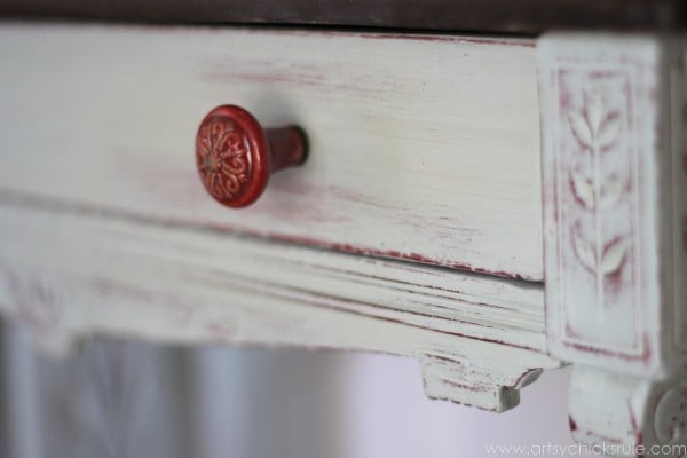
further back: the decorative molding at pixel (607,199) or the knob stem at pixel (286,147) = the knob stem
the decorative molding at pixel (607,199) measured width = 42 mm
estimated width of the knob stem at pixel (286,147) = 15 mm
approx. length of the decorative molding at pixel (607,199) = 103 mm
